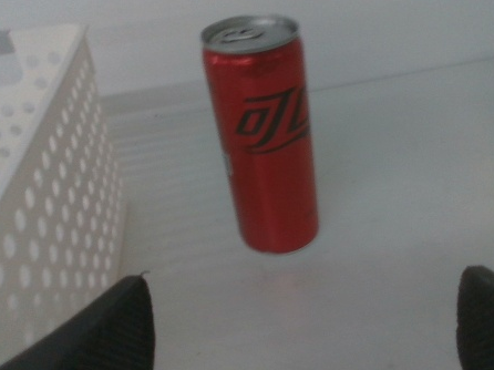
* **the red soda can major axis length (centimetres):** 14.8
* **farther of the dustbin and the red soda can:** red soda can
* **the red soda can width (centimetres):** 5.2
